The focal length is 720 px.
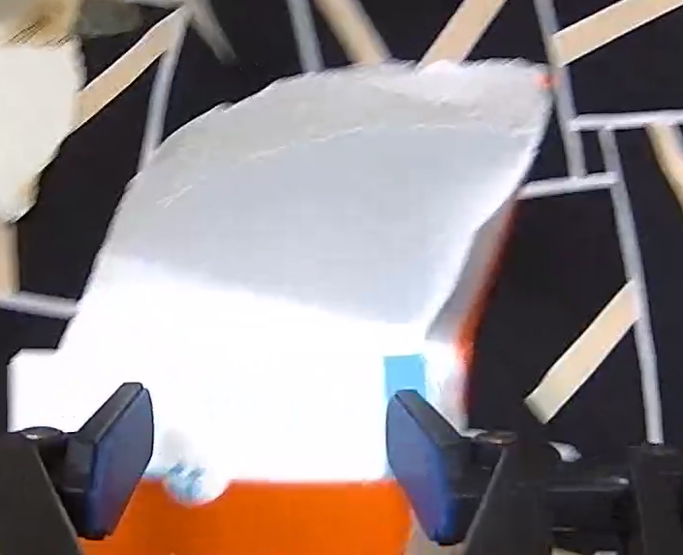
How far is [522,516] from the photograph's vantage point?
7.7 centimetres

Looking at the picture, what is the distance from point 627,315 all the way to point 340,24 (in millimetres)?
118

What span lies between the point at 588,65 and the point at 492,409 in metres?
0.11

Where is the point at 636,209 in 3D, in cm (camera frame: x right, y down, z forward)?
(8.9, -1.9, 20.4)

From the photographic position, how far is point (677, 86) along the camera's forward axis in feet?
0.68

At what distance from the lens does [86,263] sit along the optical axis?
187mm

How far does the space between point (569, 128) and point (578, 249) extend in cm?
3.6

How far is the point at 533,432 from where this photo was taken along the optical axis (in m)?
0.20

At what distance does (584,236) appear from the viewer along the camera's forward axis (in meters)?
0.20

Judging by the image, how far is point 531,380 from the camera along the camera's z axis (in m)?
0.20

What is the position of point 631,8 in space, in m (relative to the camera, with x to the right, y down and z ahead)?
(0.094, -0.084, 0.207)

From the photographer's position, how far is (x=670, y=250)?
0.20 m

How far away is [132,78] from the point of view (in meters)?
0.19

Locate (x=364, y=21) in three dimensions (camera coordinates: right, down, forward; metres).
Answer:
(0.007, -0.072, 0.197)

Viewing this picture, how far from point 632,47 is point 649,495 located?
0.556 feet

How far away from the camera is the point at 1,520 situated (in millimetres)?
70
